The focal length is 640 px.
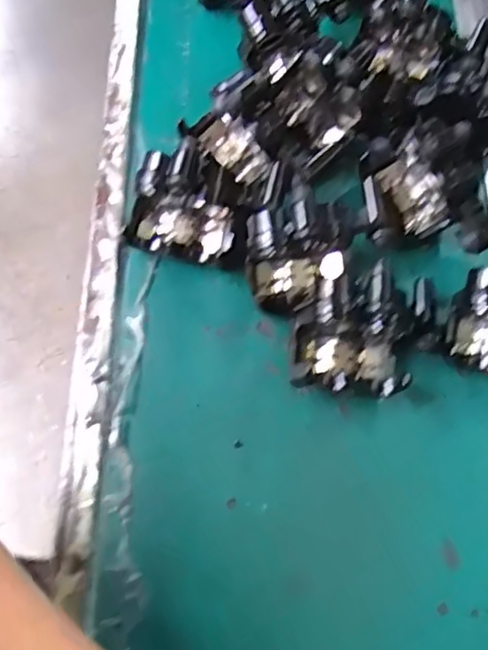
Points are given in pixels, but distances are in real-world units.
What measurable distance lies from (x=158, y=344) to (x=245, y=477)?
9.9cm

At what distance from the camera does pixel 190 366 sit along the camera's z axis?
1.344 feet

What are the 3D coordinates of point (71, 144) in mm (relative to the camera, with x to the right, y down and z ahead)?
(-373, -389, 1380)

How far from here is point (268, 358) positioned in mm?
406

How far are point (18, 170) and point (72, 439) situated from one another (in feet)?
3.65

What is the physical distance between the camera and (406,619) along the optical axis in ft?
1.18

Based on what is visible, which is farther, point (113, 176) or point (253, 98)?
point (113, 176)

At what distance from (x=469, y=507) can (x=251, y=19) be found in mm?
355

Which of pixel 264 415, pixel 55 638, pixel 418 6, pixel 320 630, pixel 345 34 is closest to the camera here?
pixel 55 638

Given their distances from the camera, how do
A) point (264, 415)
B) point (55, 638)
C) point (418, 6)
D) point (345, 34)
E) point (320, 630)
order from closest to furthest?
1. point (55, 638)
2. point (320, 630)
3. point (264, 415)
4. point (418, 6)
5. point (345, 34)

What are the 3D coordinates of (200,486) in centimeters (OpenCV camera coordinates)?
(-2.5, 9.4, 38.3)

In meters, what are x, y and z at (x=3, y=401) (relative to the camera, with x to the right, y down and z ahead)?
(-0.419, 0.132, 1.145)

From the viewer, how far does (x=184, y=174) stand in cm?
37.6

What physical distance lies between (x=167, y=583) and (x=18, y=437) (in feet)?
2.86

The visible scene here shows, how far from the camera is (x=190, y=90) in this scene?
49.1 cm

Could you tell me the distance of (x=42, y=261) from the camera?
4.131ft

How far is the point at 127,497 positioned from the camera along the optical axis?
378 mm

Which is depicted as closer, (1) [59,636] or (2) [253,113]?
(1) [59,636]

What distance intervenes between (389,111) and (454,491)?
10.02 inches

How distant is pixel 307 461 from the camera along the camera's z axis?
0.39 meters

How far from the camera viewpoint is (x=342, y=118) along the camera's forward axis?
0.45m

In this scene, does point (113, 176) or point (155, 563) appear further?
point (113, 176)

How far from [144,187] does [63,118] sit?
1150 millimetres
